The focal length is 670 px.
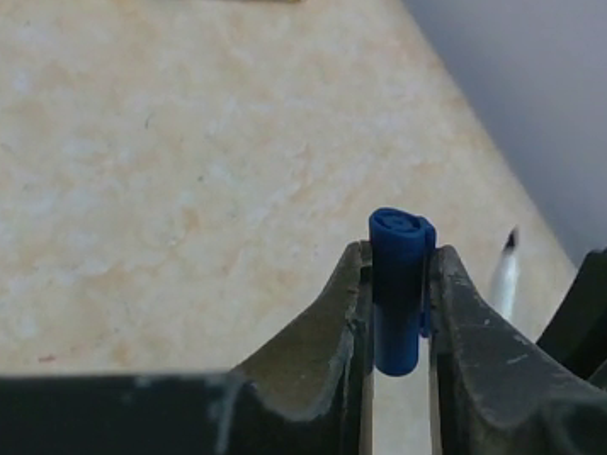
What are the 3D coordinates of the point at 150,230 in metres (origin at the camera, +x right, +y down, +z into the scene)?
(-0.104, 0.001, 0.478)

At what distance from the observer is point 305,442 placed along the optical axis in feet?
0.166

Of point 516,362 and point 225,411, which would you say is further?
point 516,362

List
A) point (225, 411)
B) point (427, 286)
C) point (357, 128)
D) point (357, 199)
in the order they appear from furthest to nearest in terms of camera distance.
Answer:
point (357, 128), point (357, 199), point (427, 286), point (225, 411)

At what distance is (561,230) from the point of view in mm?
796

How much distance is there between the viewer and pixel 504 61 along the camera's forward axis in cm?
79.2

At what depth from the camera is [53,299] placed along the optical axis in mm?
423

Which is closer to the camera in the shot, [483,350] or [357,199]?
[483,350]

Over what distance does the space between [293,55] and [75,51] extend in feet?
0.695

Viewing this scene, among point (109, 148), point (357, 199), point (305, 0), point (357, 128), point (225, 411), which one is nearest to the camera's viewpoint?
point (225, 411)

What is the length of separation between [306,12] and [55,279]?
15.69 inches

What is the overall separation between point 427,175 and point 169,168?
0.917 feet

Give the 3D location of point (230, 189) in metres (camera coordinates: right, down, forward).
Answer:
(-0.056, -0.031, 0.532)

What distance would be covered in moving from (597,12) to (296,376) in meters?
0.744

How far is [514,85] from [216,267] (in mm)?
483

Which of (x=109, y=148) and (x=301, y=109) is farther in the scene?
(x=301, y=109)

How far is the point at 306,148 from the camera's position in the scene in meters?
0.598

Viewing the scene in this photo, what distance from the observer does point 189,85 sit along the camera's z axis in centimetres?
55.8

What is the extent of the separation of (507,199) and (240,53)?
34.1cm

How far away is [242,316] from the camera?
1.594ft

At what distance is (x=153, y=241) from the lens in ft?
1.560

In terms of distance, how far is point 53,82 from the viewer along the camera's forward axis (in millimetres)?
492

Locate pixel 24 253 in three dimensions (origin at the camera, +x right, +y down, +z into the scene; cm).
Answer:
(-16.5, 1.5, 42.6)
